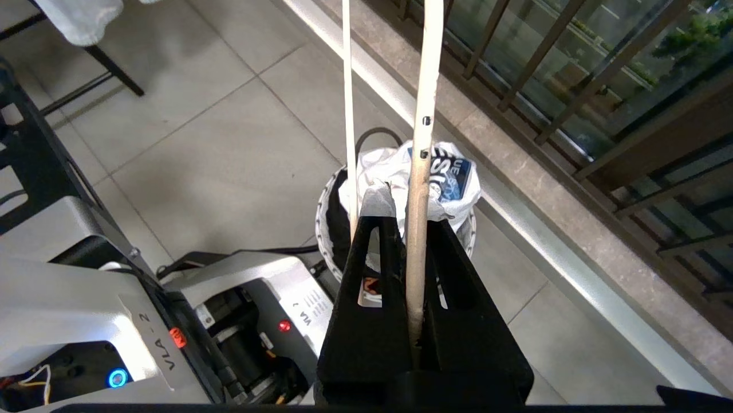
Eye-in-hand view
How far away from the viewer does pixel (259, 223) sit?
119.9 centimeters.
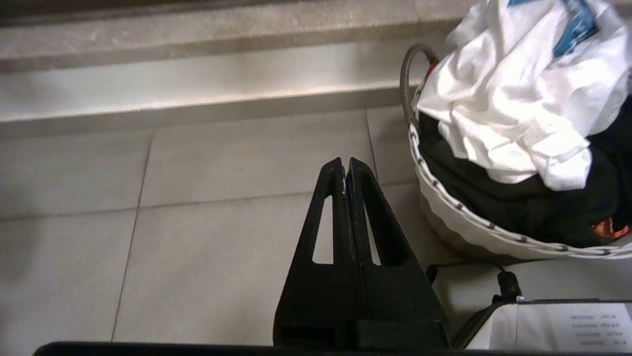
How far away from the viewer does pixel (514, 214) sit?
43.6 centimeters.
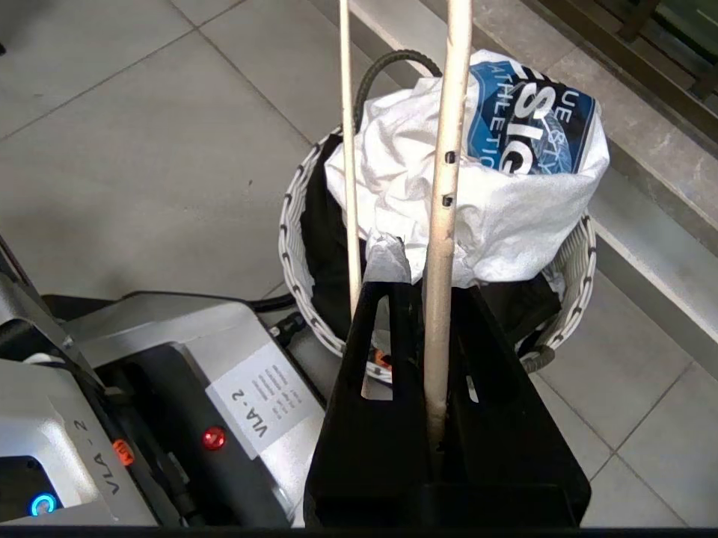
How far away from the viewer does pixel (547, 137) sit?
49.9 centimeters.
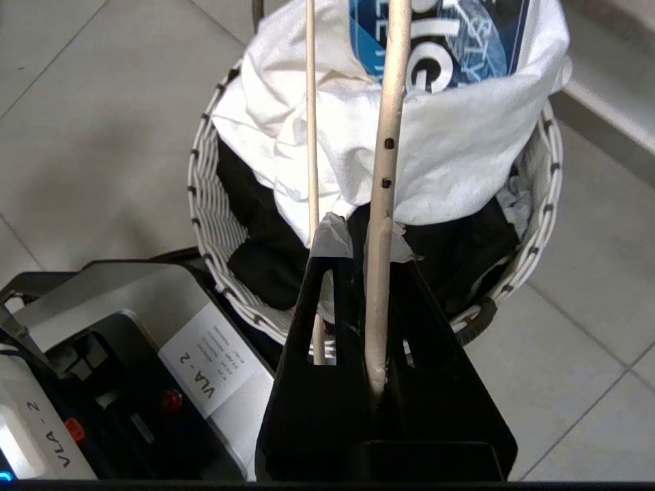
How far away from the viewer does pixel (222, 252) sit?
47.4 centimeters.
